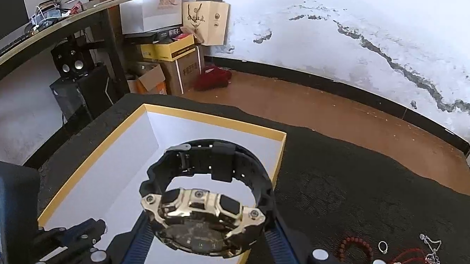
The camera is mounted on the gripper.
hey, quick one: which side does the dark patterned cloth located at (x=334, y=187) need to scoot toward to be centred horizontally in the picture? Left
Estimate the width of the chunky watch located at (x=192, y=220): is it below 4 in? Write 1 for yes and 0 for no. 1
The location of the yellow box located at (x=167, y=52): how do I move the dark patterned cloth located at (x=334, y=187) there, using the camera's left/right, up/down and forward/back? Left 18.7 in / up 26.9 in / forward 32.2 in
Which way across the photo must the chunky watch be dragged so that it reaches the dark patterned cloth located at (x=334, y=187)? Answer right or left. Right
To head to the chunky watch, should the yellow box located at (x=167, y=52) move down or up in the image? Down
